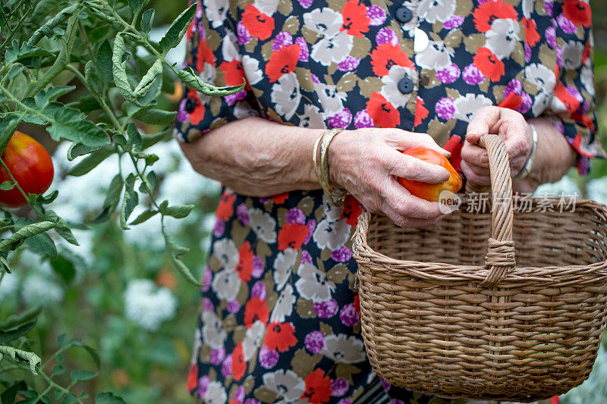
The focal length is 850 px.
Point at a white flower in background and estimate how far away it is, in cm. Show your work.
Pixel: (149, 304)
Edge pixels: (125, 291), (172, 317)
Apparent size = sqrt((172 - 125)^2 + (317 - 291)^2) = 54 px
Actual size ≈ 9.5 cm
Distance = focal length * actual size / apparent size = 850 * 9.5 / 54 = 149.5 cm
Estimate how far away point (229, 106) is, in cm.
99.1
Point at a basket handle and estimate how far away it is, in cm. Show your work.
Pixel: (499, 212)
Edge pixels: (496, 135), (499, 280)
Apparent size = sqrt((499 - 496)^2 + (280 - 135)^2) = 145 px
Actual size ≈ 13.7 cm
Distance = focal length * actual size / apparent size = 850 * 13.7 / 145 = 80.3 cm
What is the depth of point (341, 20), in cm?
95.6
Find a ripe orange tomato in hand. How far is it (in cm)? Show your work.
Pixel: (432, 187)
Edge pixels: (407, 149), (453, 192)
Apparent size = sqrt((453 - 407)^2 + (192 - 149)^2) = 63 px
Actual size ≈ 6.3 cm
Distance = focal length * actual size / apparent size = 850 * 6.3 / 63 = 85.0 cm
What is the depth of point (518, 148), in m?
0.915
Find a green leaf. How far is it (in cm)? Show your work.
Pixel: (121, 69)
Edge pixels: (116, 36), (127, 99)
Apparent size = sqrt((127 - 116)^2 + (99 - 36)^2) = 64 px
Actual size ≈ 5.2 cm
Distance = focal length * actual size / apparent size = 850 * 5.2 / 64 = 69.1 cm
